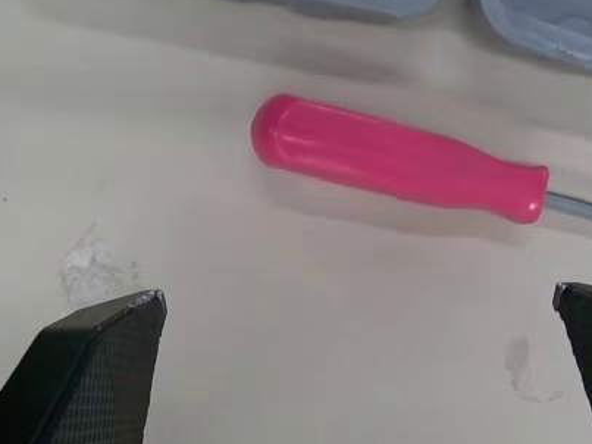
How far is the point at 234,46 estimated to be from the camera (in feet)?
0.560

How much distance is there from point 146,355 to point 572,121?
6.04 inches

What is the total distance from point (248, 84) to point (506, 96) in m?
0.079

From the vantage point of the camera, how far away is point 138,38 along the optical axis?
167 millimetres

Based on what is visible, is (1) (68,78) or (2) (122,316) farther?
(1) (68,78)

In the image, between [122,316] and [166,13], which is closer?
[122,316]

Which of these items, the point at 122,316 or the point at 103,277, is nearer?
the point at 122,316

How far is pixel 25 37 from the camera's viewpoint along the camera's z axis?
6.45 inches

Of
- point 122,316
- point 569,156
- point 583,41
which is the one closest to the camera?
point 122,316

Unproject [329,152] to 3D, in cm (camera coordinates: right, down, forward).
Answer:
(0.9, -1.9, 15.7)

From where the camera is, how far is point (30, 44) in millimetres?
164

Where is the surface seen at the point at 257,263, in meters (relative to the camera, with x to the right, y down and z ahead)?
(-0.012, 0.013, 0.177)

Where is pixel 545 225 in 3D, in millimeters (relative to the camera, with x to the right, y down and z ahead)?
(81, 1, 185)

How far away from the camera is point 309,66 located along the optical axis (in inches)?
6.80

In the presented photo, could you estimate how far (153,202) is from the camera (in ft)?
0.565

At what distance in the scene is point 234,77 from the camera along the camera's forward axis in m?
0.172

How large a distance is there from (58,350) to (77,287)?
0.351 ft

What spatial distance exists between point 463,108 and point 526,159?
0.087 feet

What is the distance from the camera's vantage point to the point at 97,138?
16.9 cm

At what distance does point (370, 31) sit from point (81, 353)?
13.5 centimetres

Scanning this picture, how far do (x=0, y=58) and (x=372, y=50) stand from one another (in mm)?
106

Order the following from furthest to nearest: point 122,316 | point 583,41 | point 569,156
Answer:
point 569,156 → point 583,41 → point 122,316

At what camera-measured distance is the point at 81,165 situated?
0.169 metres
